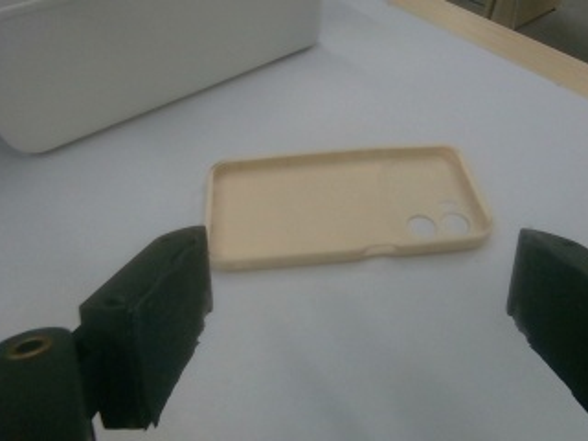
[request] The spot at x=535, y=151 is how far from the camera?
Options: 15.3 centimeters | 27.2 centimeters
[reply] 27.2 centimeters
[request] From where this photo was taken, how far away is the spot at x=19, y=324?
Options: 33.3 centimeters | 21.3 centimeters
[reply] 21.3 centimeters
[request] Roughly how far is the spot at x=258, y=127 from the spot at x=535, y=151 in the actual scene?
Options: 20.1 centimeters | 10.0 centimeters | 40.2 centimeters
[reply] 20.1 centimeters
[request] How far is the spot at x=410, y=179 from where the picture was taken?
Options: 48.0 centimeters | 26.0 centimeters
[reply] 26.0 centimeters
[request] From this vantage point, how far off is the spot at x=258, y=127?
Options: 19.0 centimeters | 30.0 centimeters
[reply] 30.0 centimeters
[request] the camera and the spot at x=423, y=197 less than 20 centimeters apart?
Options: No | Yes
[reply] No
